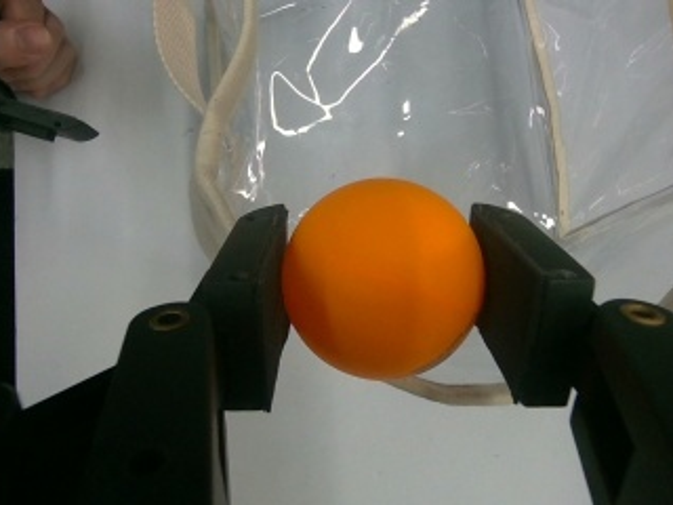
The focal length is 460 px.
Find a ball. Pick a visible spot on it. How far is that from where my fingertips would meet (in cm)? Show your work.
Where the fingertips would meet: pixel (382, 278), depth: about 11.2 cm
Ball: pixel (383, 278), depth: about 8.8 cm
Forward = object depth - fingertip depth = 8.8 - 11.2 = -2.4 cm
Right of the fingertips: about -0.2 cm
Down from the fingertips: about -0.1 cm
Total distance = sqrt(forward^2 + right^2 + down^2) = sqrt((-2.4)^2 + (-0.2)^2 + (-0.1)^2) = 2.4 cm
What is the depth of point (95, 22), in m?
0.352
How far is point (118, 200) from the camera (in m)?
0.334
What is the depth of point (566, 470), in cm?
30.6
